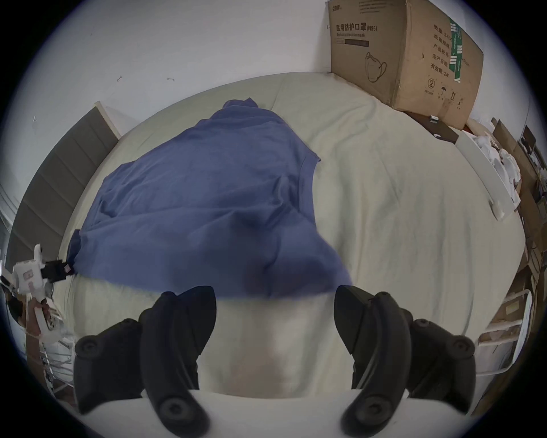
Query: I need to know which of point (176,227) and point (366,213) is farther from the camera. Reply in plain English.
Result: Ranking point (176,227) and point (366,213) by depth, the farther comes out as point (176,227).
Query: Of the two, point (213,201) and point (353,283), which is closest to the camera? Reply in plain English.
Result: Of point (353,283) and point (213,201), the one nearer the lens is point (353,283).
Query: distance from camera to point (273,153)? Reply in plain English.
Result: The distance between the lens and point (273,153) is 25.0 cm.
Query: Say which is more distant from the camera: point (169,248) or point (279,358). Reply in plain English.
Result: Measured from the camera, the farther of point (169,248) and point (279,358) is point (169,248).
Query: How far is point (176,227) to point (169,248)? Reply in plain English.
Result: In the real scene, point (176,227) and point (169,248) are separated by 3.3 cm, point to point.
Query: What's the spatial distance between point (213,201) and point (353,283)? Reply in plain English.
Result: Between point (213,201) and point (353,283), the distance is 20.0 cm.
